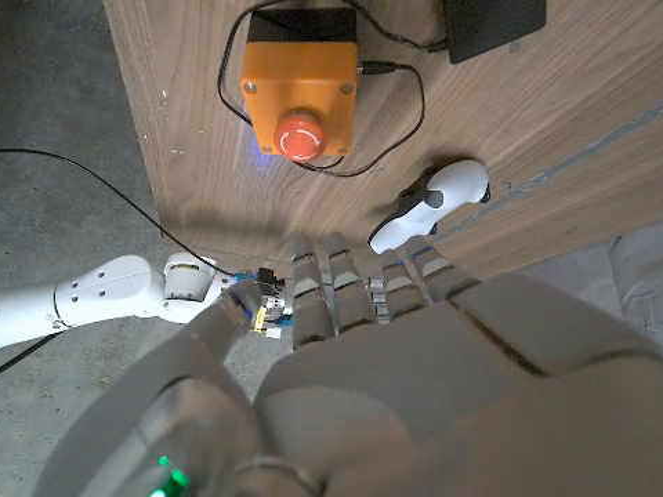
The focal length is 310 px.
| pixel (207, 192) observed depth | 45.2 cm. |
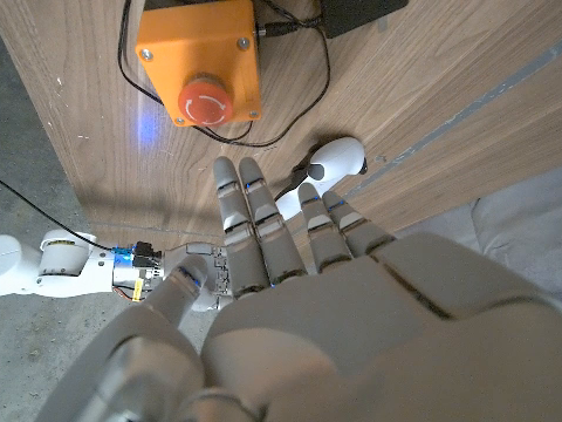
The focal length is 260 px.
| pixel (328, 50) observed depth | 24.9 cm. |
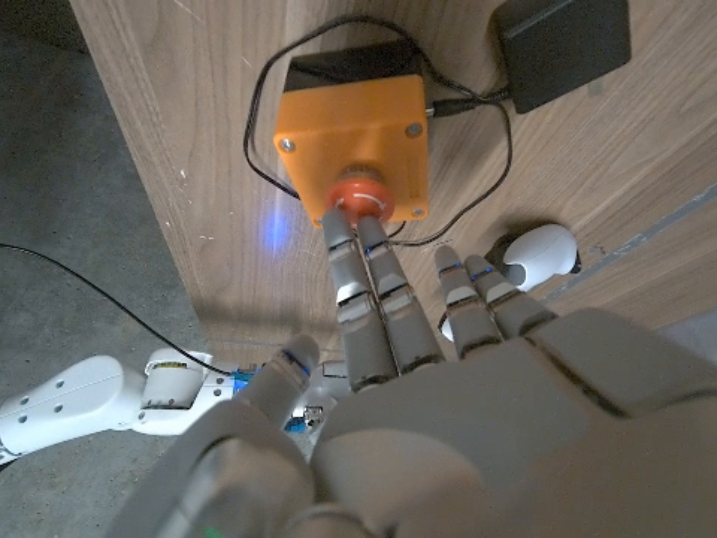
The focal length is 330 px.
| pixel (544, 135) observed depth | 23.4 cm. |
